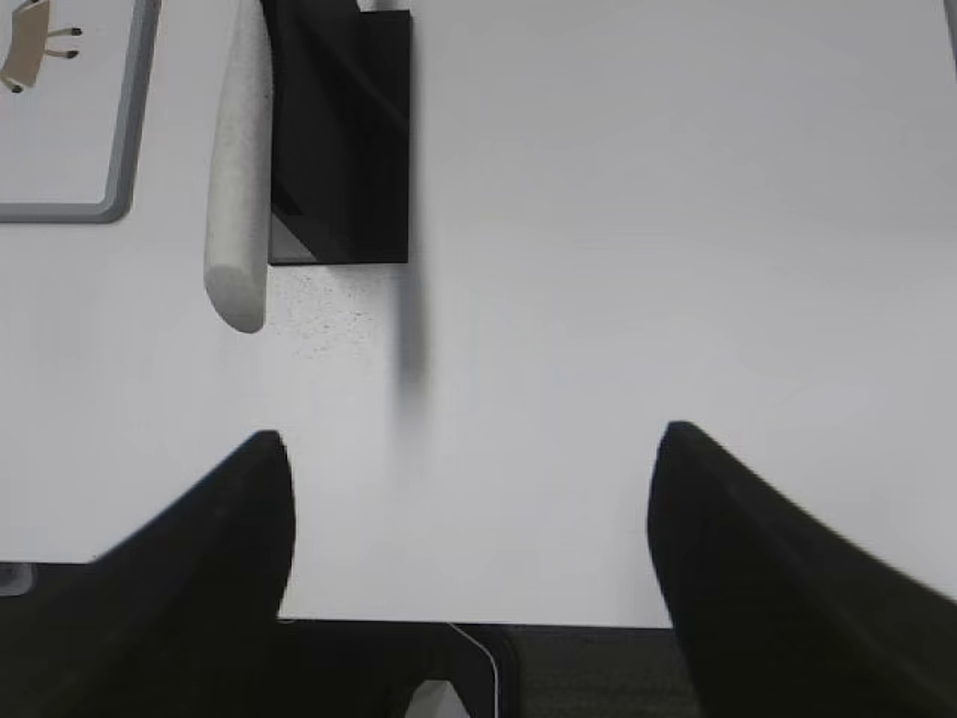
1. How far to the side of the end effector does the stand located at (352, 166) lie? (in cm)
left: 6.0 centimetres
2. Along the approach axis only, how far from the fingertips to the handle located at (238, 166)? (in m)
about 0.167 metres
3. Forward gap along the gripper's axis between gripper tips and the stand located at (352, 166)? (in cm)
about 29.8 centimetres
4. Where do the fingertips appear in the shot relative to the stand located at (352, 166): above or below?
below
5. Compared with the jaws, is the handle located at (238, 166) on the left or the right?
left
